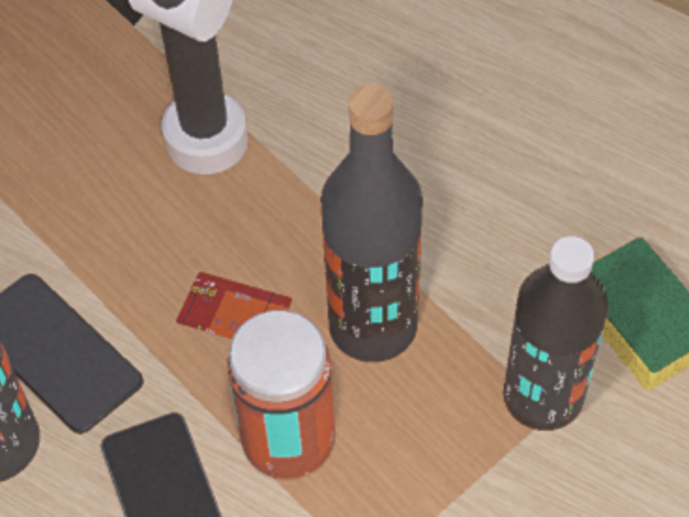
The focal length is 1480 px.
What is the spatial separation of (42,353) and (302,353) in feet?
0.900

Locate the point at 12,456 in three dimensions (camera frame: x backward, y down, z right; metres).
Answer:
(-1.171, 0.154, -0.256)

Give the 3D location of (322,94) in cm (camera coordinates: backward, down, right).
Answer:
(-139.5, -15.2, -1.9)

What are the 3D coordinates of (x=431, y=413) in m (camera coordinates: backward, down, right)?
(-1.215, 0.127, 0.072)

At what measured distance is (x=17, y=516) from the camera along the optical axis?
1177 mm

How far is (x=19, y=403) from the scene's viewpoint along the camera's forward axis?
1146 mm

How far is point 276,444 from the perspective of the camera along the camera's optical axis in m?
1.127

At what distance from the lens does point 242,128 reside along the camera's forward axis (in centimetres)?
133.5

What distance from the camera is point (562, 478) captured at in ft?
3.876

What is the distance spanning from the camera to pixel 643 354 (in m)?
1.197

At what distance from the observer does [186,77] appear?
1.255 m

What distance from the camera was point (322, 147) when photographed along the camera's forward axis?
136.3cm

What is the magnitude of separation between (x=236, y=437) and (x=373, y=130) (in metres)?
0.323

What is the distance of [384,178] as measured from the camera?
1057 mm
